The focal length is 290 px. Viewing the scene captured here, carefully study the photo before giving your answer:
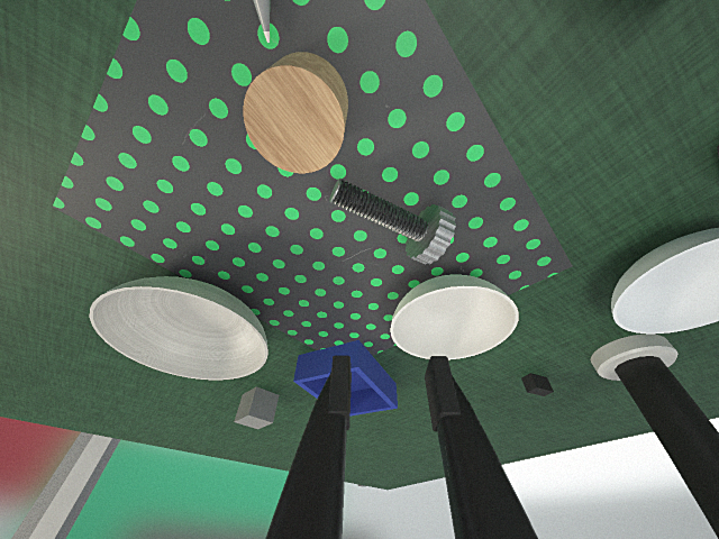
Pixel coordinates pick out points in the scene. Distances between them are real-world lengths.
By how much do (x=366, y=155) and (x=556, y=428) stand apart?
0.71 meters

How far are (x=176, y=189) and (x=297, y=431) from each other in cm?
60.2

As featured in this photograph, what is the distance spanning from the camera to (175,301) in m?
0.34

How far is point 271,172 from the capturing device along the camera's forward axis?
232 millimetres

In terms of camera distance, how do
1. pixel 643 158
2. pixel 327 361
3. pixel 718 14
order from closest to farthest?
pixel 718 14, pixel 643 158, pixel 327 361

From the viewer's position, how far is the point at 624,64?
180 millimetres

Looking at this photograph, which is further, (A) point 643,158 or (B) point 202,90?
(A) point 643,158

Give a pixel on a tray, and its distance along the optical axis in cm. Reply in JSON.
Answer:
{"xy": [361, 364], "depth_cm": 37.7}

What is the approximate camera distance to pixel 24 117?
208 millimetres

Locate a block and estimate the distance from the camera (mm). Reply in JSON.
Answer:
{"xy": [537, 384], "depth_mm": 439}

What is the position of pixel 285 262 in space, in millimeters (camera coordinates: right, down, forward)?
(-76, -8, 299)

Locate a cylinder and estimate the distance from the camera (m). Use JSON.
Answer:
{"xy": [297, 112], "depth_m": 0.158}

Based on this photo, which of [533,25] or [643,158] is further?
[643,158]

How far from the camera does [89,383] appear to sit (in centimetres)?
50.5

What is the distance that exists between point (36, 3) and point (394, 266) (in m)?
0.30

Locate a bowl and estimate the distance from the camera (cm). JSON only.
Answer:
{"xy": [453, 318], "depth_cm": 34.8}

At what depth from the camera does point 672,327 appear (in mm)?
310

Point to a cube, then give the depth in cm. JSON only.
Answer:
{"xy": [256, 408], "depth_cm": 48.3}

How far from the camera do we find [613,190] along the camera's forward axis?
23.8 cm

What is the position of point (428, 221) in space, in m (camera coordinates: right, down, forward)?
(0.056, -0.039, 0.235)

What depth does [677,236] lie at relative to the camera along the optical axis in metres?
0.27

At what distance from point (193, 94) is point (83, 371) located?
0.52 metres

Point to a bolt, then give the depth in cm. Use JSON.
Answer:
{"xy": [401, 221], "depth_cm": 22.4}
